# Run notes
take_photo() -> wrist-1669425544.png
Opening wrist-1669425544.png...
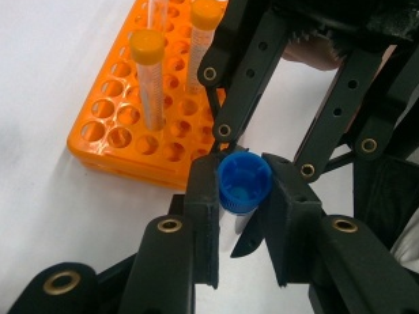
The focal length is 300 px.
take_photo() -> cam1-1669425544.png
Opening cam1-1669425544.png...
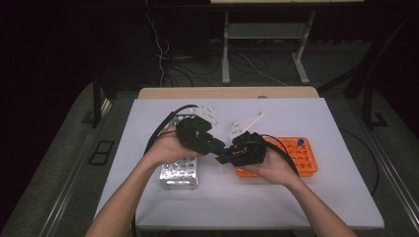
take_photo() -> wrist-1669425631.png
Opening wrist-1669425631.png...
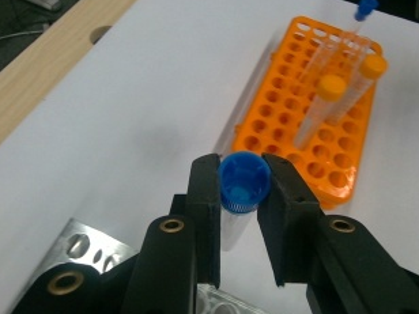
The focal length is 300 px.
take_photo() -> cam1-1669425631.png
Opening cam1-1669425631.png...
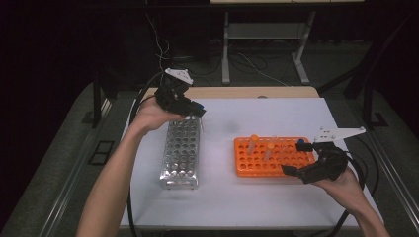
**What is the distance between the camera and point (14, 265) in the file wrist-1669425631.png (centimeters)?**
about 27 cm

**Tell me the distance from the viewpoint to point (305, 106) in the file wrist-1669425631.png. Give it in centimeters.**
about 32 cm

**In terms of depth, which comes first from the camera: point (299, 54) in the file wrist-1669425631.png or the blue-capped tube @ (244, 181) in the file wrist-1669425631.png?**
the blue-capped tube @ (244, 181) in the file wrist-1669425631.png

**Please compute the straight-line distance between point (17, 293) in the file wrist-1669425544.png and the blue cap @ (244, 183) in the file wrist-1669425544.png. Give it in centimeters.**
about 23 cm

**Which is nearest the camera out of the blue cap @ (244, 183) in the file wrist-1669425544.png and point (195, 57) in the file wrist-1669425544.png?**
the blue cap @ (244, 183) in the file wrist-1669425544.png

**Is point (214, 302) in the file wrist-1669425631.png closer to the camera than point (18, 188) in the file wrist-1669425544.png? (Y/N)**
Y

